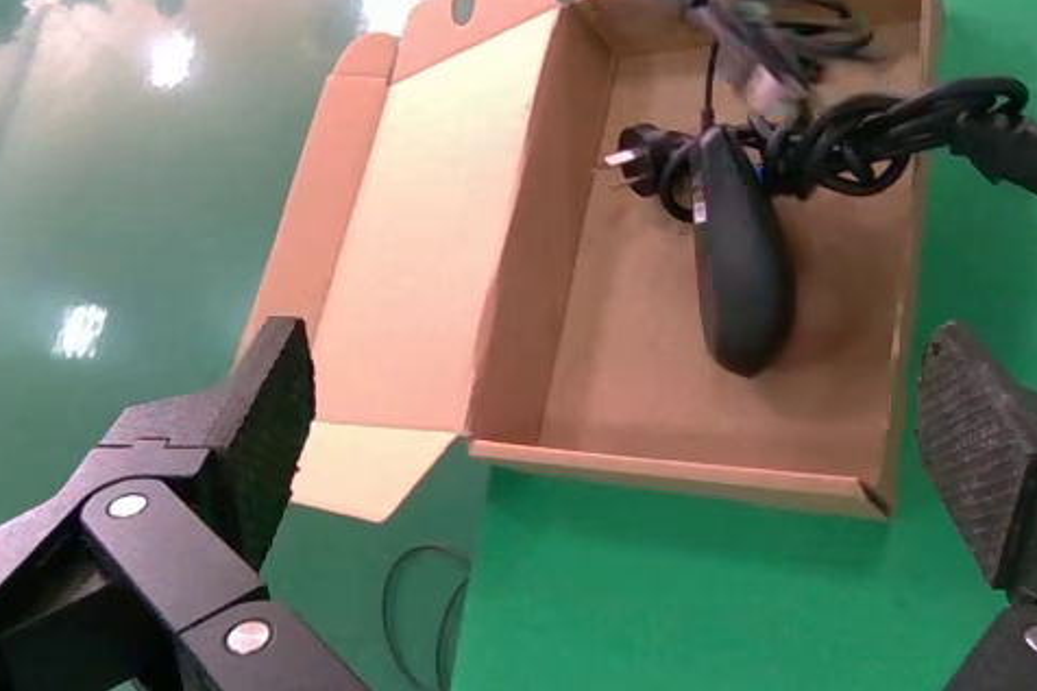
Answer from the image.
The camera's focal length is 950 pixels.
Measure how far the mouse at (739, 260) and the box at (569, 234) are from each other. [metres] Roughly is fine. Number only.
0.13
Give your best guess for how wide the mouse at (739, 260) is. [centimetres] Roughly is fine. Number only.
4
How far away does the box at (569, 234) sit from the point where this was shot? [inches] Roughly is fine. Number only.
19
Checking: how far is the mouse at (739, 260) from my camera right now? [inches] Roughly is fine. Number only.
15
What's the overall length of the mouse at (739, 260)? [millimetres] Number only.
94
